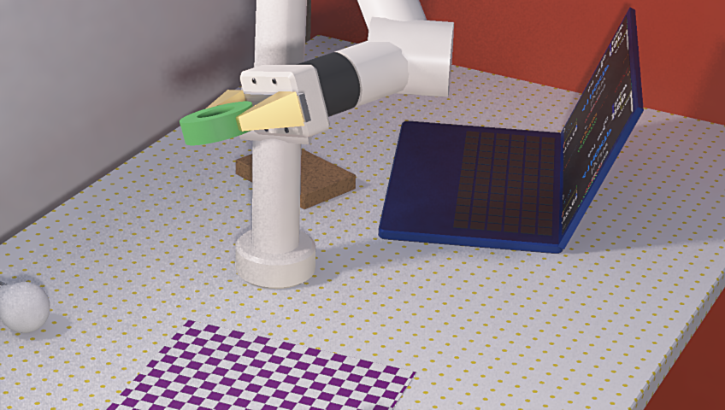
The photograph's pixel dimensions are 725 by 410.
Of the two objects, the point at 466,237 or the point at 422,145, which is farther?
the point at 422,145

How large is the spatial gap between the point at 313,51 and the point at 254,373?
0.84 meters

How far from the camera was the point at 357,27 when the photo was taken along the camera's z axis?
97.03 inches

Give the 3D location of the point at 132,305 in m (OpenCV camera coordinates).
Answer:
(-0.239, 0.104, 1.803)

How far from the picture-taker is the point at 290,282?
184.0 centimetres

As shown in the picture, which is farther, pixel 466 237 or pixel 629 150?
pixel 629 150

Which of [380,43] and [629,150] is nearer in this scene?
[380,43]

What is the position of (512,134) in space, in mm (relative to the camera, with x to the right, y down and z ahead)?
(189, -89, 2188)

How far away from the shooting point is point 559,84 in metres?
2.35

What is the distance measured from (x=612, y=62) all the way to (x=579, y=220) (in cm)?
25.2

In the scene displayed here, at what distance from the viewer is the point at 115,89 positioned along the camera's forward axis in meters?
2.21

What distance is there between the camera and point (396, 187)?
204.3 cm

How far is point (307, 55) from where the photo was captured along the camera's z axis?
95.57 inches

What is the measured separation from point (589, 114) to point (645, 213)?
5.49 inches

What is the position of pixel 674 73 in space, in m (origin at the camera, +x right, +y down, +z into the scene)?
(0.408, -0.173, 2.269)

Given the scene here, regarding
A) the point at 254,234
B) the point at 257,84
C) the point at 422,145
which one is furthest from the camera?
the point at 422,145

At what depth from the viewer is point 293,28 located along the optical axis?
174.5 cm

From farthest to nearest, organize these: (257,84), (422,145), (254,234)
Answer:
1. (422,145)
2. (254,234)
3. (257,84)

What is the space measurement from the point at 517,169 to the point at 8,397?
72.7cm

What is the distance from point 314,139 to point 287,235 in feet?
1.20

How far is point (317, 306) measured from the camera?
1.81 meters

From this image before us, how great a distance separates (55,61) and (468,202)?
1.712ft

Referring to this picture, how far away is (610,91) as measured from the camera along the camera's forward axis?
2.01 m
